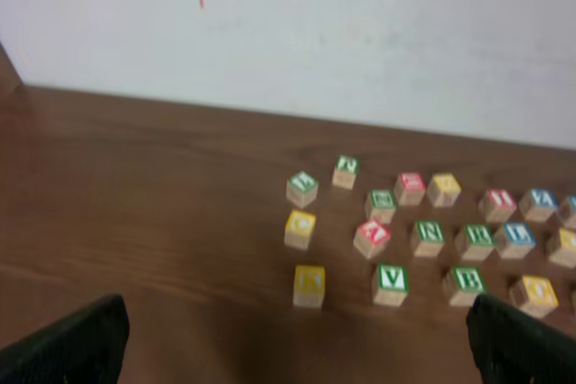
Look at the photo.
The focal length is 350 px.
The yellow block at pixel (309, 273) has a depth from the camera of three hundred fifty-seven millimetres.
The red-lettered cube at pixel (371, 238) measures forty millimetres across.
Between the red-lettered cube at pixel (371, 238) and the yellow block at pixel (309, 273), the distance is eighty-six millimetres.
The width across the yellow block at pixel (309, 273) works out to twenty-nine millimetres.
